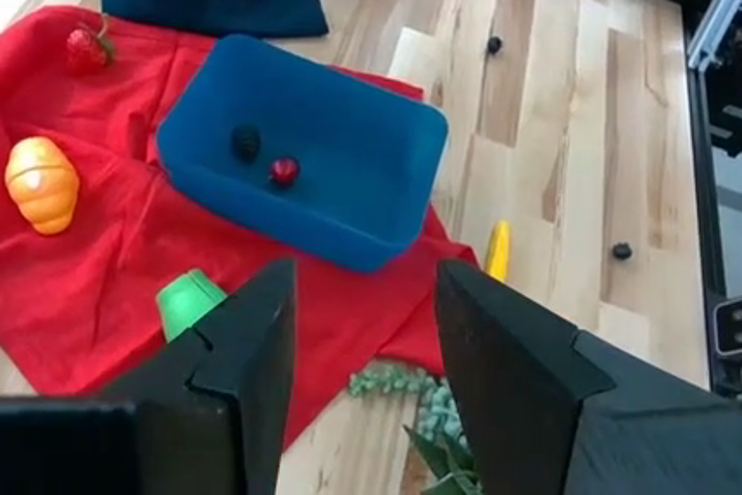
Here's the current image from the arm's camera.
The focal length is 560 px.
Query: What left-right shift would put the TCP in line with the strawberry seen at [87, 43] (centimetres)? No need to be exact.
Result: left 20
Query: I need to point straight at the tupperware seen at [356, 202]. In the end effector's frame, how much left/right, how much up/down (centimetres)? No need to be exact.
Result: right 1; down 11
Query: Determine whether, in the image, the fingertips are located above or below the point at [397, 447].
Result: above
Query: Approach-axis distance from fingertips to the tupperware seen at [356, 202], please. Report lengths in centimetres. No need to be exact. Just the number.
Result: 33
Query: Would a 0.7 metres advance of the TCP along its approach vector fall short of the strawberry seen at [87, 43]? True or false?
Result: false
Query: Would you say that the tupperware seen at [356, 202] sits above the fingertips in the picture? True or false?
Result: true
